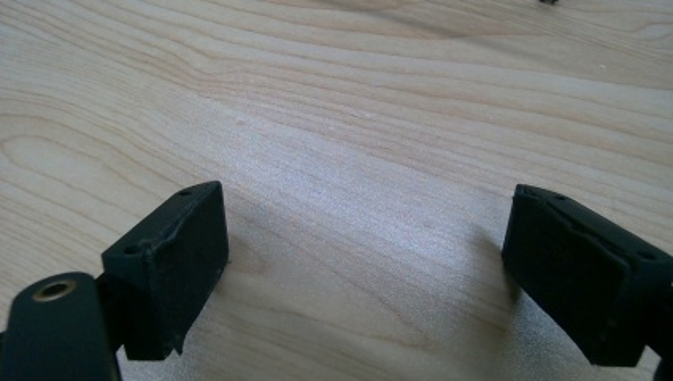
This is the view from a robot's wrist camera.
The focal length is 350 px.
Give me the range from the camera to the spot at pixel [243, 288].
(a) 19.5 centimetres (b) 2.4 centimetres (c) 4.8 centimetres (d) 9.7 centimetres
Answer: d
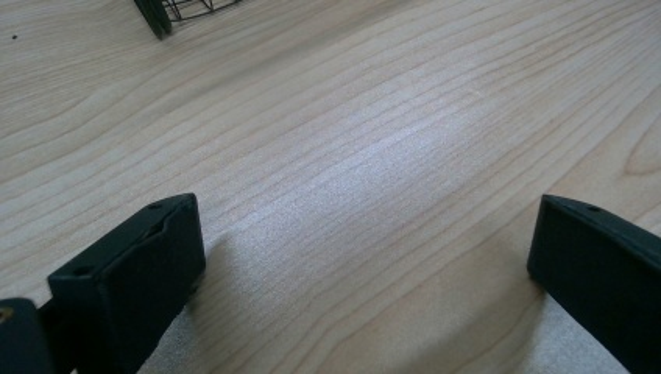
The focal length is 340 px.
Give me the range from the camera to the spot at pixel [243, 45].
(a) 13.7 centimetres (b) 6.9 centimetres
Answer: a
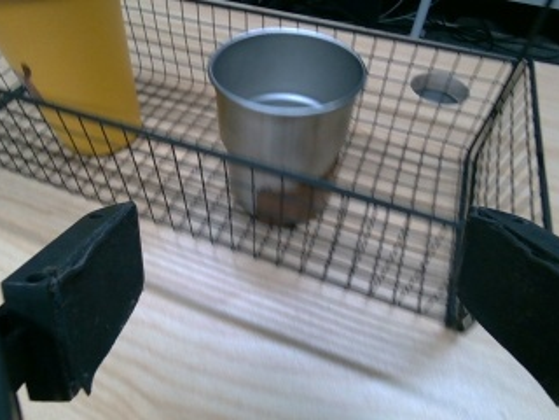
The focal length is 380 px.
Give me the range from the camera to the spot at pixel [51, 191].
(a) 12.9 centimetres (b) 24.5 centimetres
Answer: b
